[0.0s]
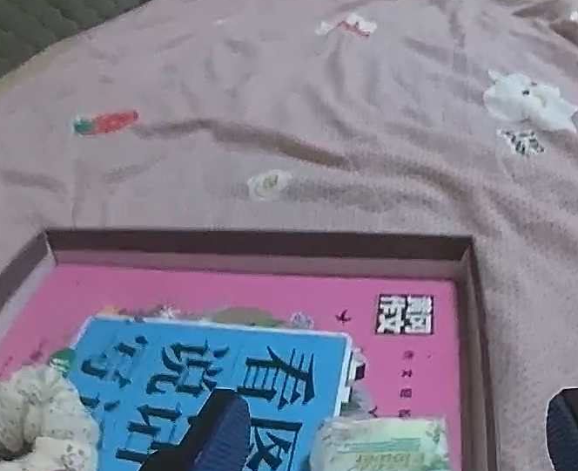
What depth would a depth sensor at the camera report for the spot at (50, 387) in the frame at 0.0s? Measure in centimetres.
Approx. 24.6 cm.
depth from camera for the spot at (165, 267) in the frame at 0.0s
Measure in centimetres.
Approx. 35.5 cm.
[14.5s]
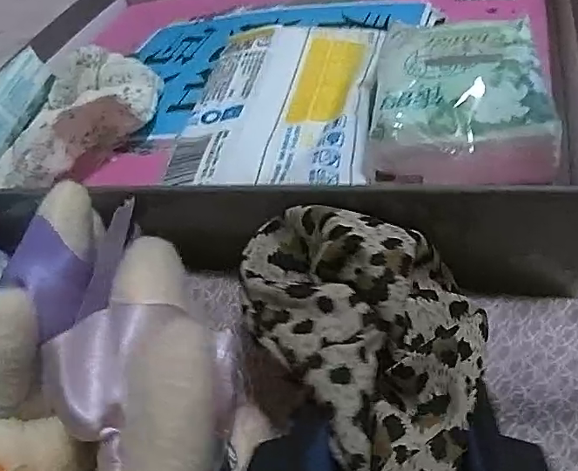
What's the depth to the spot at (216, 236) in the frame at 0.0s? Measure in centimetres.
Approx. 33.8 cm.
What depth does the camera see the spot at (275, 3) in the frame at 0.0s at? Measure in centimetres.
Approx. 82.0 cm.
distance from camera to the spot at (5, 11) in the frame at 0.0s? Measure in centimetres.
Approx. 78.4 cm.
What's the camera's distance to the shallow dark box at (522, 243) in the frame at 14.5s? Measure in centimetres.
Approx. 11.8 cm.
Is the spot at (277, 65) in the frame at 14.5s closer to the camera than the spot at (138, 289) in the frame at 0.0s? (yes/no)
Yes.
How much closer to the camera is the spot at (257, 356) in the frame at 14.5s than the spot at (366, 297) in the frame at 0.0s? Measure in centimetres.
18.9 cm.
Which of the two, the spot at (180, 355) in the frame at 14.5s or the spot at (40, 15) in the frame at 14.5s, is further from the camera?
The spot at (40, 15) in the frame at 14.5s.
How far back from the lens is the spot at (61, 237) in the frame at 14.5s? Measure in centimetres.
Approx. 12.6 cm.
